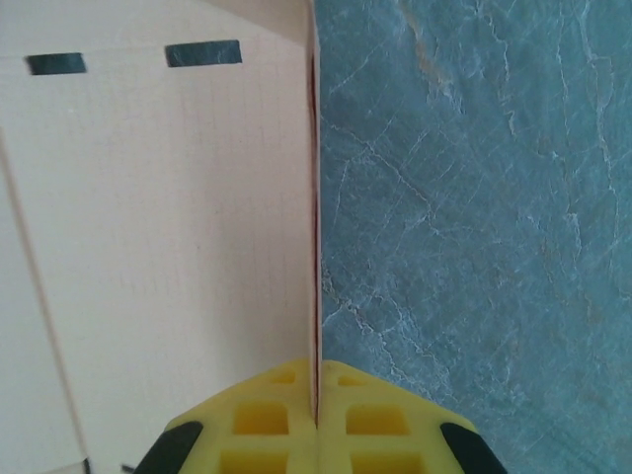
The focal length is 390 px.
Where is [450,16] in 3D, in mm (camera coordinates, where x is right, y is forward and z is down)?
(57, 168, -95)

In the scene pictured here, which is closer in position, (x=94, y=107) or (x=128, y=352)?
(x=94, y=107)

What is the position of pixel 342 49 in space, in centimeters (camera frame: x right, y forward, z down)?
(0.9, 15.3, -7.3)

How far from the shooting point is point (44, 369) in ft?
0.45

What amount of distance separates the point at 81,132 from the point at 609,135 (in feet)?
0.94

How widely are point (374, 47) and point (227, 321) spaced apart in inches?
4.92

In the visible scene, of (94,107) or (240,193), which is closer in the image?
(94,107)

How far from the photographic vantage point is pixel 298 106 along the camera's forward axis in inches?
5.39

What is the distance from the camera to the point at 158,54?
118 mm

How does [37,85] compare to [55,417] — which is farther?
[55,417]

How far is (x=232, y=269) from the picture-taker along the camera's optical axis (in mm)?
145

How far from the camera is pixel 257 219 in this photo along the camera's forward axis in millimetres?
142

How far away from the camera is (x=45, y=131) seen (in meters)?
0.12

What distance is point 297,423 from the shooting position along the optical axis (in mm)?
67

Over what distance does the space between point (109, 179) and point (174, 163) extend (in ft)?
0.07

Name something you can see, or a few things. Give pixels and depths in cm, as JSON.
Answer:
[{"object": "paper box", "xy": [168, 216], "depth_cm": 13.2}]

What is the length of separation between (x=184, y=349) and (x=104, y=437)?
0.05 m

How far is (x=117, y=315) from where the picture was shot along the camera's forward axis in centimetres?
13.8
